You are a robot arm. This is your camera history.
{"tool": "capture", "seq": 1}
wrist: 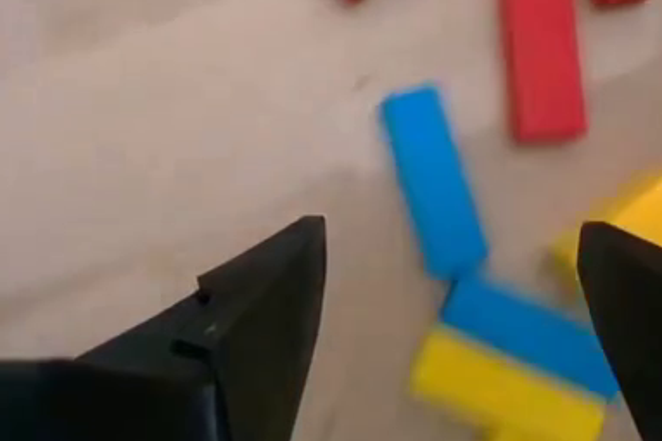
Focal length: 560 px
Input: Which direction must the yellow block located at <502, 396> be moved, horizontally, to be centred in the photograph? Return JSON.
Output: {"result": "left"}
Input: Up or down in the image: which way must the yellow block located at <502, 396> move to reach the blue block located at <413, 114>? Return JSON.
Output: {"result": "up"}
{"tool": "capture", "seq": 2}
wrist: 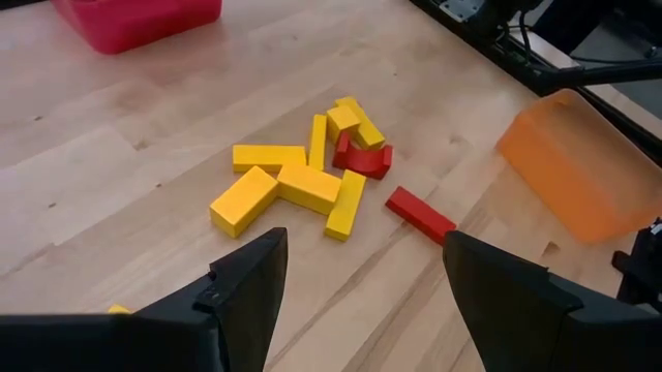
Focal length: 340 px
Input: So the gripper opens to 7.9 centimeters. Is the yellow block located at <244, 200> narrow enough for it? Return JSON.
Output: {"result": true}
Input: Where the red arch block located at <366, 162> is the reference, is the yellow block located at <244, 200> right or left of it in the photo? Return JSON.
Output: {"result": "left"}
